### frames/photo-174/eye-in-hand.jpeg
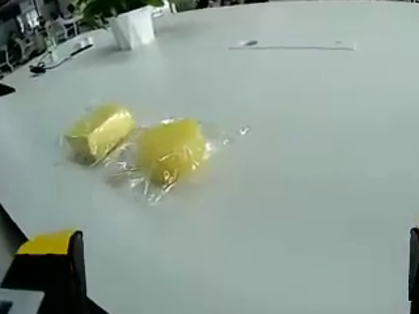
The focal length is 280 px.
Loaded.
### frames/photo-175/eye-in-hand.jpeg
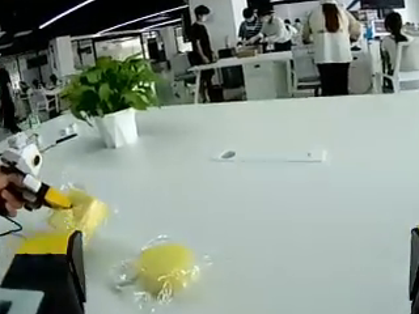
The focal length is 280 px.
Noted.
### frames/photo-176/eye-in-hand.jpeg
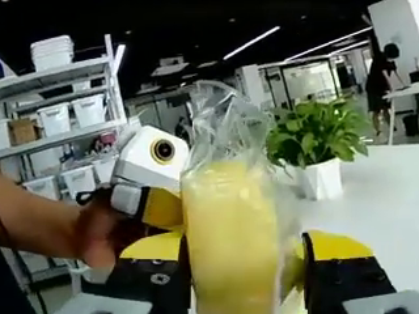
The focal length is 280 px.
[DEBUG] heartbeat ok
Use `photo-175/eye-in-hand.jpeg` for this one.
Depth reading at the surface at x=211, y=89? 439.4 centimeters
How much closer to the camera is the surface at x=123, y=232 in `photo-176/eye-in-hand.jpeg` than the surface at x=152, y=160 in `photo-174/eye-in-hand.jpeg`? 3.9 centimeters
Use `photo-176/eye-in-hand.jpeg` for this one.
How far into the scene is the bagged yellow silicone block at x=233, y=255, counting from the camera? 9.5 centimeters
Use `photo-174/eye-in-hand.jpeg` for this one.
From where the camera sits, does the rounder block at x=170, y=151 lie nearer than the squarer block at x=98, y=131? Yes
